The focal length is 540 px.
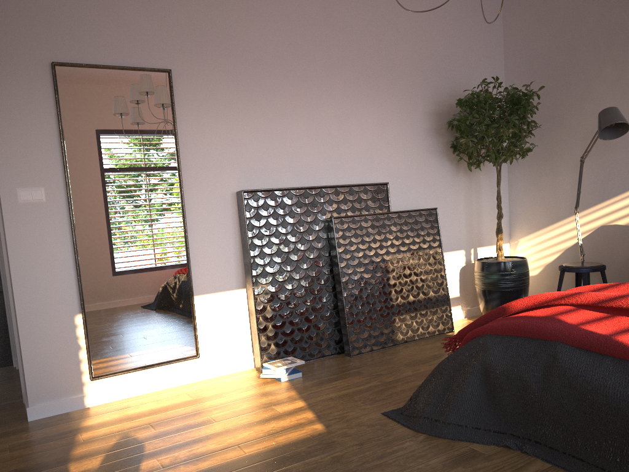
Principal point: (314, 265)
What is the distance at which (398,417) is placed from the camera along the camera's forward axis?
2754mm

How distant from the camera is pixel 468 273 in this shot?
490cm

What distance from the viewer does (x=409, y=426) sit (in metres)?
2.64

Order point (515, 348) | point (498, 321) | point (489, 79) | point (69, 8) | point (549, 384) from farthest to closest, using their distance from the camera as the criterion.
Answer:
point (489, 79) → point (69, 8) → point (498, 321) → point (515, 348) → point (549, 384)

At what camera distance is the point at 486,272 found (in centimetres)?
445

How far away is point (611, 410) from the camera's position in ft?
6.48

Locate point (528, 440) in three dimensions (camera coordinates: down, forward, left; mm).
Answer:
(751, 2344, -923)

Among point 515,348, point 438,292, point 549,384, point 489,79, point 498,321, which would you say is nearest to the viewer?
point 549,384

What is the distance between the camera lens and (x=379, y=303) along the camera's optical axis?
4.08 m

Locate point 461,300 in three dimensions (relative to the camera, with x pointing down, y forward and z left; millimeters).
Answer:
(312, 4870, -1317)

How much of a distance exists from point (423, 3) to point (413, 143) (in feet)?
3.72

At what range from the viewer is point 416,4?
441 centimetres

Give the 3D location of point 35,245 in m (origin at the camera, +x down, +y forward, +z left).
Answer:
(-0.12, 3.09, 1.58)

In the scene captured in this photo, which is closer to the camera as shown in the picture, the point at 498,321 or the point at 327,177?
the point at 498,321

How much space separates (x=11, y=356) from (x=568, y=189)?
495 cm

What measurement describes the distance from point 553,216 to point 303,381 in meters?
2.75

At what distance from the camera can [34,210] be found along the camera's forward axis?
3076 millimetres

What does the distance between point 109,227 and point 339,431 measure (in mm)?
1816

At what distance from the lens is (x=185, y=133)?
3.49m

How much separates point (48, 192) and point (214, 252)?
1.06 m

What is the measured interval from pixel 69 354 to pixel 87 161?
1142mm

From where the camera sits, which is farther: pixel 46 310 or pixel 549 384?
pixel 46 310

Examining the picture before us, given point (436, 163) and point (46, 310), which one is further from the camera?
point (436, 163)
